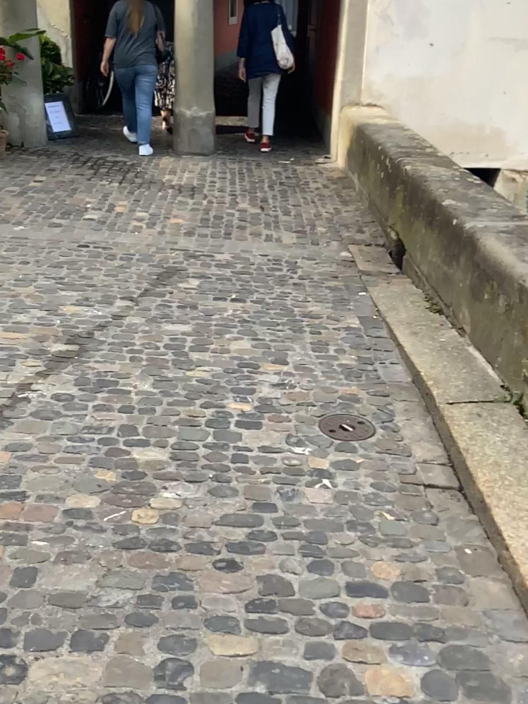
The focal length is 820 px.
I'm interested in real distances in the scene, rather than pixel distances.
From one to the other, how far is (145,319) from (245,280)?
0.92 m

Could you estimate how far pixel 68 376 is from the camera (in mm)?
3488

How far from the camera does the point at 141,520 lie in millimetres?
2559

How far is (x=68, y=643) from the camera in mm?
2037

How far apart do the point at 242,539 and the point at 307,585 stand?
28 cm

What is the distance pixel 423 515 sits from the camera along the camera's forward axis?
2.71 m

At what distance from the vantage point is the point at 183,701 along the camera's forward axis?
6.18 feet

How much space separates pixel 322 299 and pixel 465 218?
960mm

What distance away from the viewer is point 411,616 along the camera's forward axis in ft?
7.31

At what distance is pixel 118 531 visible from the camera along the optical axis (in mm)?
2495

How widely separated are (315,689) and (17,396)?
73.1 inches

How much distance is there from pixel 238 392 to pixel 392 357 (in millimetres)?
880

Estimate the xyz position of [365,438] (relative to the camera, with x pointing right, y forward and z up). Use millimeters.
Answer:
(395, 3179, -338)

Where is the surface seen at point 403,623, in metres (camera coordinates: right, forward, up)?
(0.38, 2.20, -0.74)

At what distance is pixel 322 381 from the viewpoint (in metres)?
3.65

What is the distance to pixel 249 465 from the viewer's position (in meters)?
2.93

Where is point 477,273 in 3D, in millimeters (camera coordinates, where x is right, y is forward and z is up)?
(971, 3726, 360)
